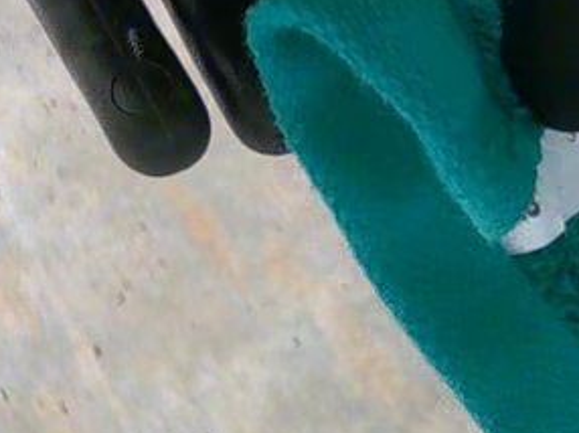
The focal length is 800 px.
What's the range from the camera to the spot at (126,377)? Spell it out.

fifty-eight centimetres

What's the range from the camera to the spot at (33,85)? Spell it out.

sixty-five centimetres

What's the range from the camera to the spot at (98,195)? Spell it out.

sixty-one centimetres

What's the range from the camera to the spot at (108,330)? Spell it out.

fifty-nine centimetres

What's the range from the camera to the spot at (144,415)? Spell it out.

fifty-seven centimetres

What's the range from the camera to the spot at (395,361)? Spell it out.

fifty-four centimetres

How far from the camera would you say the spot at (403,421) is? Spell it out.

fifty-three centimetres

Give an estimate of the distance between the spot at (403,421) and the spot at (108,330). Spell it out.

twenty-two centimetres

